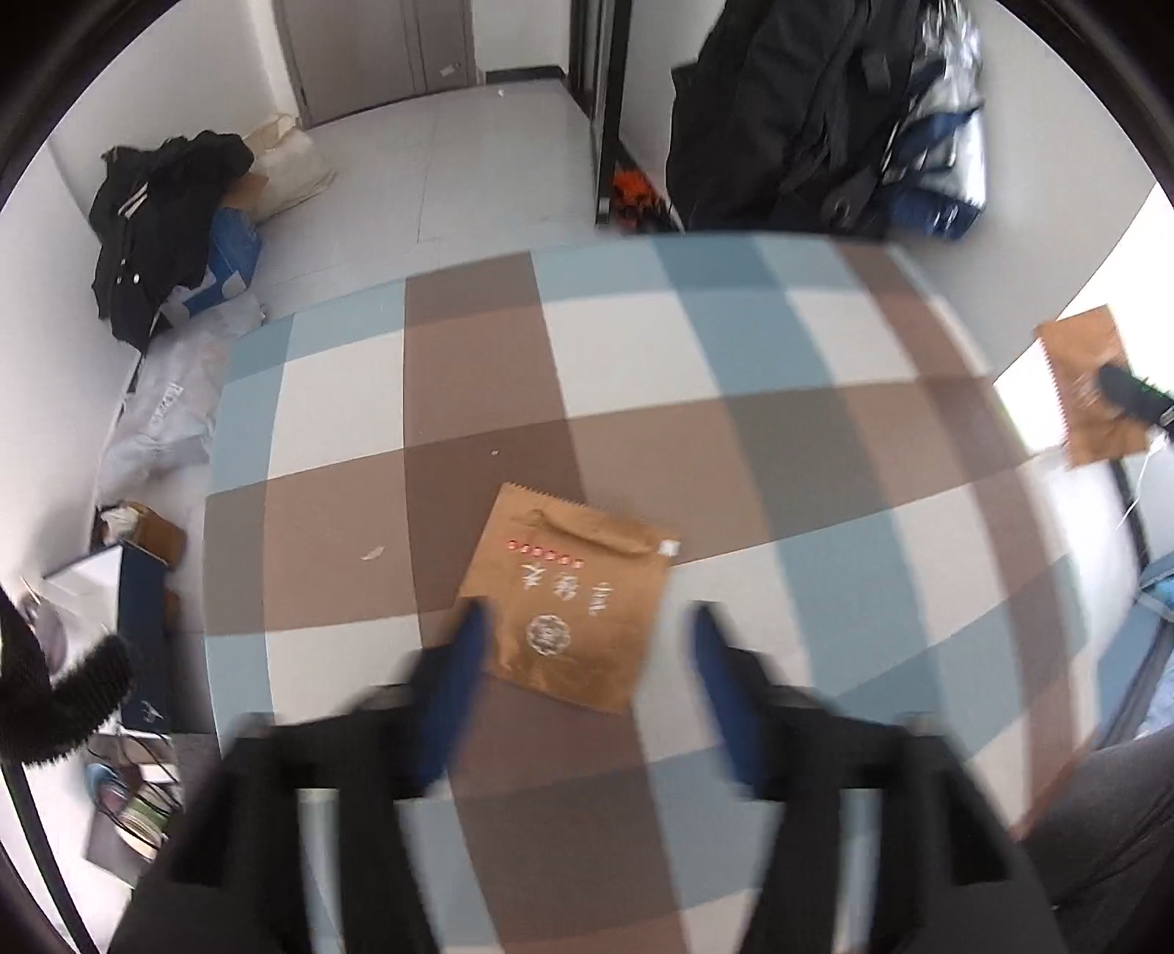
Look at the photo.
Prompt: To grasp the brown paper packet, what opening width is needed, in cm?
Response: Approx. 6.4 centimetres.

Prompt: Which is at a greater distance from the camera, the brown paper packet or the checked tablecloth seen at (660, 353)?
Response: The checked tablecloth.

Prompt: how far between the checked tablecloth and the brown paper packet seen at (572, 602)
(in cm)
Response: Approx. 11.1 centimetres.

